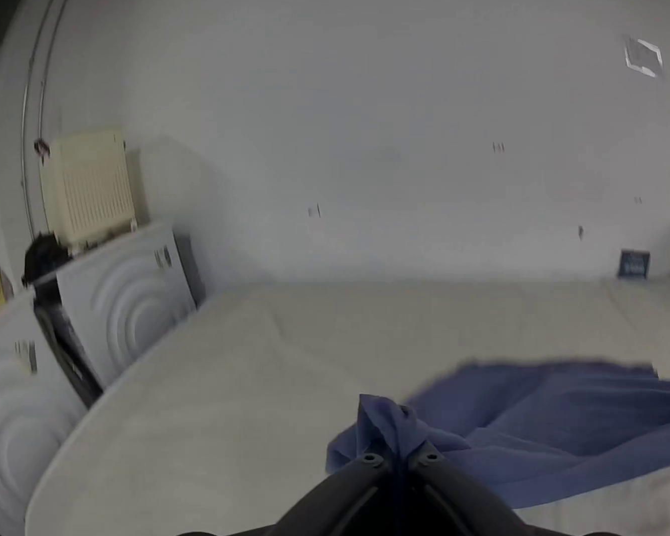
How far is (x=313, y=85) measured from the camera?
881 millimetres

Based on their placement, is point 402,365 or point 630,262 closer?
point 402,365

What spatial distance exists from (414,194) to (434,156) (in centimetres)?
14.5

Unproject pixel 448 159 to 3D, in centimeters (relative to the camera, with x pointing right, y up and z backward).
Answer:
(34.8, 36.6, -84.2)

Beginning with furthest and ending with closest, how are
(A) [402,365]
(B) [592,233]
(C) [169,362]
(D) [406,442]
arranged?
(B) [592,233] → (C) [169,362] → (A) [402,365] → (D) [406,442]

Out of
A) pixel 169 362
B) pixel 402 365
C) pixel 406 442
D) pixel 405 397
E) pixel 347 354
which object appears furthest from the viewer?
pixel 169 362

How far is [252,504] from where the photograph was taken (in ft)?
0.96

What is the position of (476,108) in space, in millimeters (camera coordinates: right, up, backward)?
(417, 534, -758)

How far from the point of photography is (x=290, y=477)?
0.33m

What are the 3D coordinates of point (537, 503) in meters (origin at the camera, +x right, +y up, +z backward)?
(0.234, -0.282, -0.198)

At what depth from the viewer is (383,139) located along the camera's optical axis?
2.899 feet

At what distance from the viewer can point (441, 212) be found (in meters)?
0.90

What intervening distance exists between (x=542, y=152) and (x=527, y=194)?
0.16 meters

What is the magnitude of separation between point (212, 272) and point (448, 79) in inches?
47.66

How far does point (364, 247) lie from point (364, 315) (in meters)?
0.36

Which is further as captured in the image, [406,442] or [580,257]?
[580,257]

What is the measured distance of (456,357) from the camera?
0.51m

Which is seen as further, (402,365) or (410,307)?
(410,307)

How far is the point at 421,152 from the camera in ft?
2.83

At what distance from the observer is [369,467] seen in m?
0.07

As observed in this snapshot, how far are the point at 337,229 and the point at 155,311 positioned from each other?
75.2cm

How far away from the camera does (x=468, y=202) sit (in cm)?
86.6

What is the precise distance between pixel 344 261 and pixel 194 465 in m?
0.83
